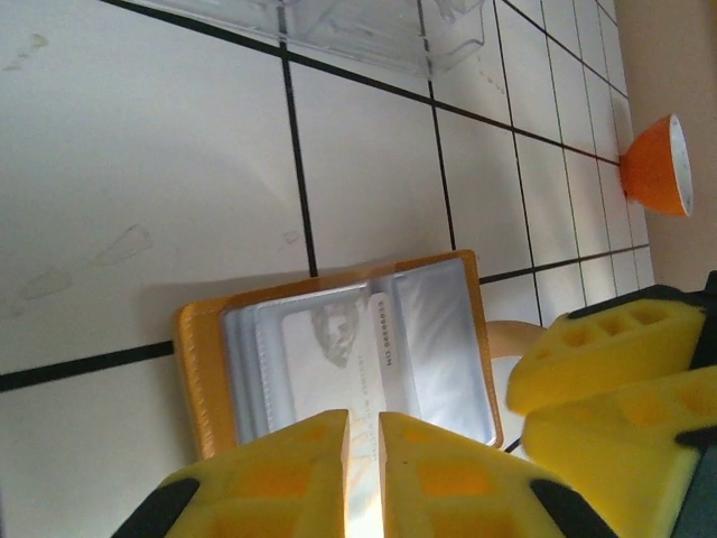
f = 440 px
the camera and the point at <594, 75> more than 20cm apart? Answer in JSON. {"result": true}
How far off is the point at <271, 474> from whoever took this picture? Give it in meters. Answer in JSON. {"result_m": 0.073}
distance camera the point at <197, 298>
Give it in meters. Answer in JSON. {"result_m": 0.133}
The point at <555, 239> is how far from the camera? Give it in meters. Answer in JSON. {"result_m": 0.345}
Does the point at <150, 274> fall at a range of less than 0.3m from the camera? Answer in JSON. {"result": true}
